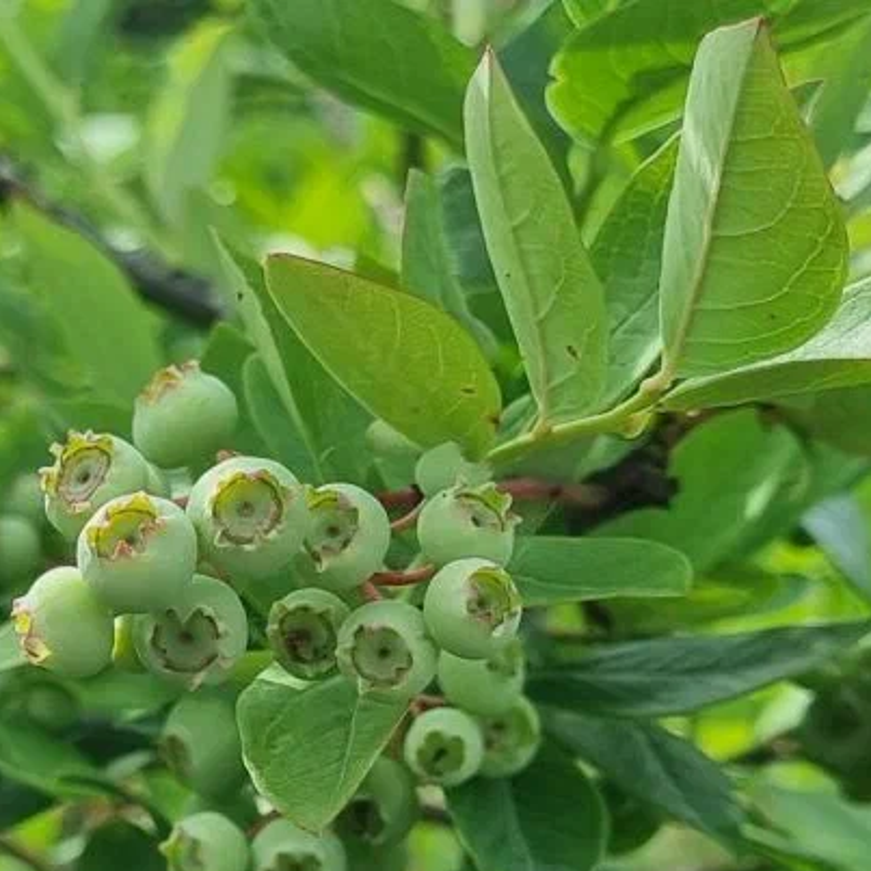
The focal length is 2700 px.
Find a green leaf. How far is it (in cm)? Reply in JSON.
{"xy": [537, 253], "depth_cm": 24.4}
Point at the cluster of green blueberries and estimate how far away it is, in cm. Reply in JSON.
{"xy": [310, 623], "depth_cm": 24.9}
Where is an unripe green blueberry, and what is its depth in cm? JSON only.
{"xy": [137, 552], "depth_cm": 23.8}
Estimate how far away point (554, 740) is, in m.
0.309
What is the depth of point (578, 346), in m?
0.250
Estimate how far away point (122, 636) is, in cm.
26.0
